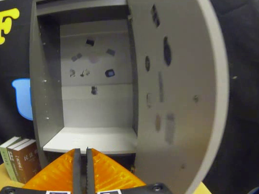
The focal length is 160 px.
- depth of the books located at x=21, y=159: 515mm
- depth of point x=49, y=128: 549mm
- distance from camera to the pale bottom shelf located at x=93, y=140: 580mm
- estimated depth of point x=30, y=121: 786mm
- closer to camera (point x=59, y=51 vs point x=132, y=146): point x=132, y=146
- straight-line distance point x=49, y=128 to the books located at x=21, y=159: 231mm
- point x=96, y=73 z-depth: 725mm
